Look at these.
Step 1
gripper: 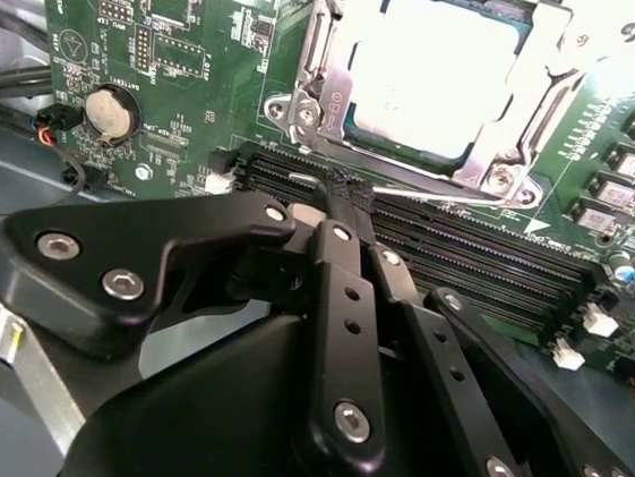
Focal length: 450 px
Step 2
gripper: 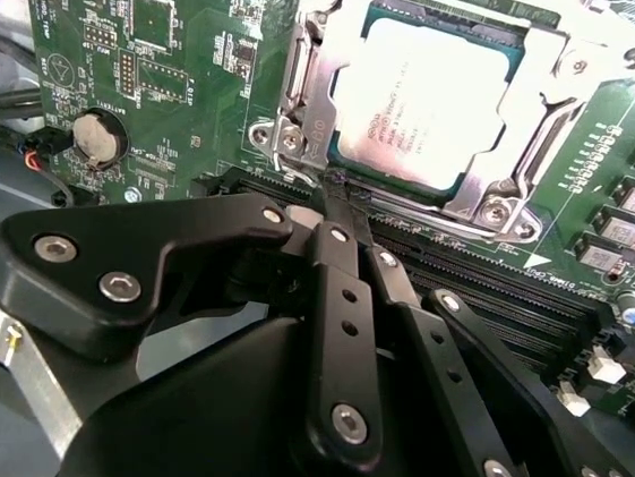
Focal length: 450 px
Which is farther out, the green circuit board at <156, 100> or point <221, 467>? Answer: The green circuit board at <156, 100>.
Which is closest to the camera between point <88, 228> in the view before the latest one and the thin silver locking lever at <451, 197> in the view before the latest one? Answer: Point <88, 228> in the view before the latest one.
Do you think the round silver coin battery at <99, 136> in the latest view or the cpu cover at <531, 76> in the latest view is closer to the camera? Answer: The cpu cover.
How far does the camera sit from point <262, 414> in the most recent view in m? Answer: 0.066 m.
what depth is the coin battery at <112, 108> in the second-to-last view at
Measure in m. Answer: 0.173 m.
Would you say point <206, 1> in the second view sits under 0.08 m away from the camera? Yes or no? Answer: No.
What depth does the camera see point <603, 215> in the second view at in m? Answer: 0.136 m.
